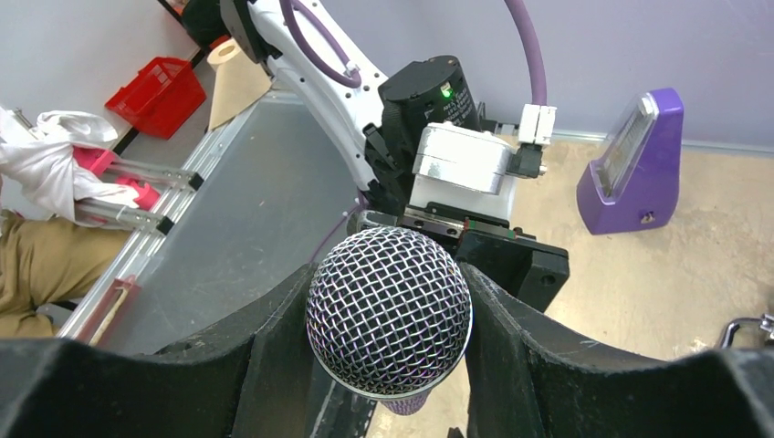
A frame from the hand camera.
how far the purple microphone at column 388, row 305 from gripper fingers

Around 4.4 cm.

